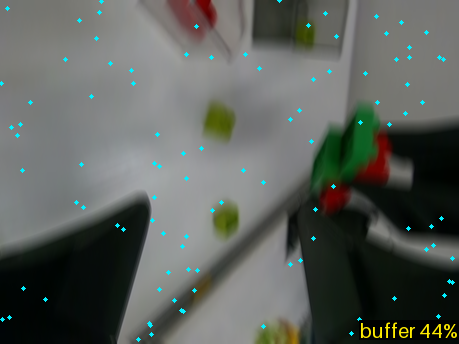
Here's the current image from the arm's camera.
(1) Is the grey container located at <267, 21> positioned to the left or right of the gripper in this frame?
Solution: right
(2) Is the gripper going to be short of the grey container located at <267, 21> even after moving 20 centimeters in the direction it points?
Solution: yes
